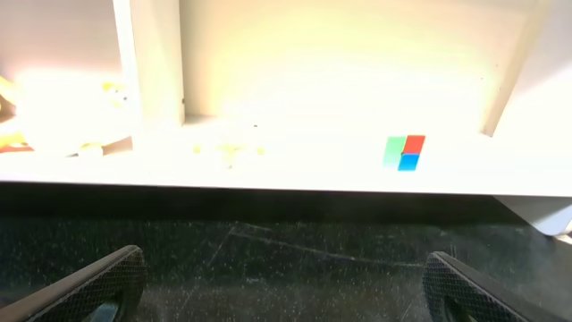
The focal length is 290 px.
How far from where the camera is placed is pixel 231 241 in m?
0.350

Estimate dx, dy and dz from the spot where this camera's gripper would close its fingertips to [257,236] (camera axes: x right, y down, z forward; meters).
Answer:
(-0.033, 0.059, 0.262)

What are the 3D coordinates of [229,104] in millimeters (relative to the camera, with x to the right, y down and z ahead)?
(-87, -95, 464)

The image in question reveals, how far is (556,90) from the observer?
1.352 ft

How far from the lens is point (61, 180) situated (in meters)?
0.291

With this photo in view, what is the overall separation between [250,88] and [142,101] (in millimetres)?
203

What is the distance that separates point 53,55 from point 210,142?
0.802 ft

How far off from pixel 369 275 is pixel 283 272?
94mm

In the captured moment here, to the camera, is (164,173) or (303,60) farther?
(303,60)

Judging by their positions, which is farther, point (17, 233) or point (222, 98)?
point (222, 98)

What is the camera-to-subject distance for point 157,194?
1.397 ft

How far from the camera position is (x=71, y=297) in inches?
2.62

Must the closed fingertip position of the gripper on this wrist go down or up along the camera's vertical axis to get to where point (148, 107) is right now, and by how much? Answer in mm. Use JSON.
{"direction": "up", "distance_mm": 88}

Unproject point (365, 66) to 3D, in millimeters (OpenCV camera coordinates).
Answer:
(126, -152, 455)

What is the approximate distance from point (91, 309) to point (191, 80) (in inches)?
16.38

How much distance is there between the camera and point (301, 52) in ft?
1.436

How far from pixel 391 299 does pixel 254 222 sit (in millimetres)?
184

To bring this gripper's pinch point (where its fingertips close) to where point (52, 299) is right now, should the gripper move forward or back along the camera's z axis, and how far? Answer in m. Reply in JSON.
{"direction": "back", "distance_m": 0.035}

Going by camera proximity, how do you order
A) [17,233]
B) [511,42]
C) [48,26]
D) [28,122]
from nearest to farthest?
[28,122]
[17,233]
[48,26]
[511,42]

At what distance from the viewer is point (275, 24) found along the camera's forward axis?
41.8 centimetres

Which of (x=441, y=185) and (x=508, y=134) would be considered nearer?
(x=441, y=185)

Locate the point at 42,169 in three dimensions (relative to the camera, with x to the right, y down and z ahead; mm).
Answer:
(-242, 6, 290)

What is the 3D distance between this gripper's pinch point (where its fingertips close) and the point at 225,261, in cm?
24.4

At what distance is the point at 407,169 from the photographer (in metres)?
0.361

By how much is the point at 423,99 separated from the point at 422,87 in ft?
0.071

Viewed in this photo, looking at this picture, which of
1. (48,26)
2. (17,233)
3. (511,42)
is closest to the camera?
(17,233)

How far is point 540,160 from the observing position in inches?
16.38
